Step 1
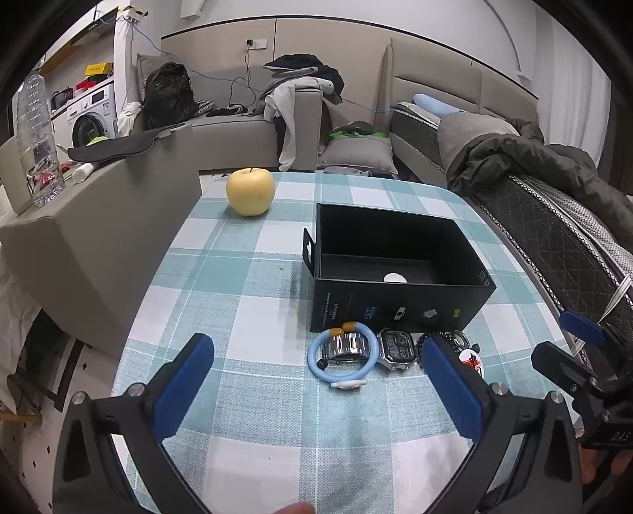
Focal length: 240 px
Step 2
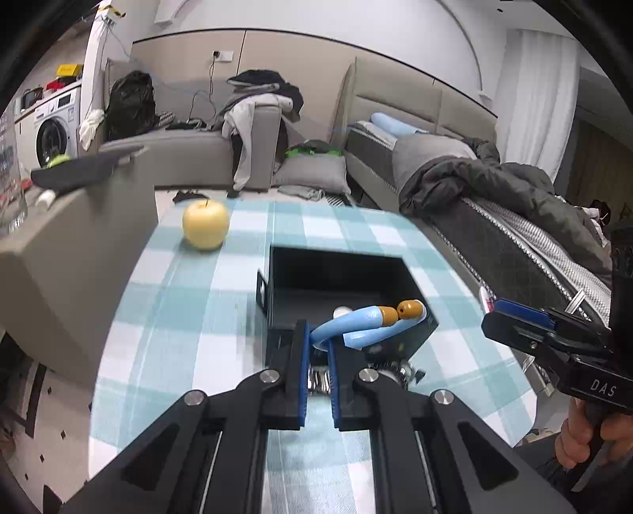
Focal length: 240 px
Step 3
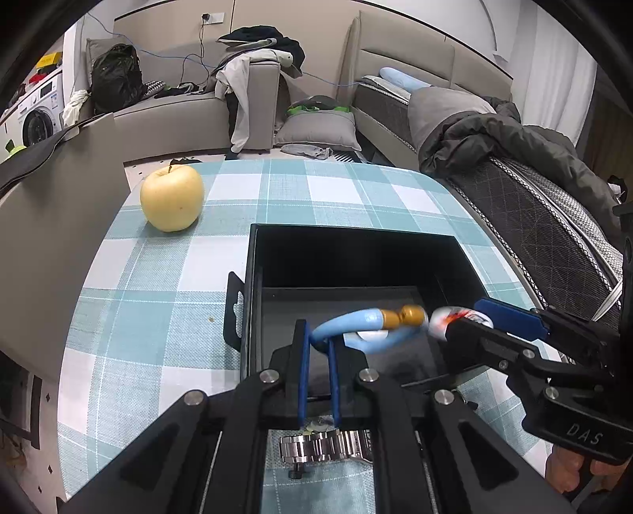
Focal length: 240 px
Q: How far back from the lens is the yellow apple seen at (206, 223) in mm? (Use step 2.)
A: 316
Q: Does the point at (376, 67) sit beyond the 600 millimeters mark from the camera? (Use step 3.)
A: yes
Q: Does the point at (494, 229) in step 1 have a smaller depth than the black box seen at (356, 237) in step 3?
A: no
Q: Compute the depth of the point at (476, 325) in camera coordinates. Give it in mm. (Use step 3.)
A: 101
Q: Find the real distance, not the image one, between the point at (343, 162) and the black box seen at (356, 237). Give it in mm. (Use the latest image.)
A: 303
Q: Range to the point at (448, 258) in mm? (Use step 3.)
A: 198
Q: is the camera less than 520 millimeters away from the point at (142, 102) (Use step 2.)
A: no
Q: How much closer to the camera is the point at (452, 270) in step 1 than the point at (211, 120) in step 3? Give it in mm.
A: 686
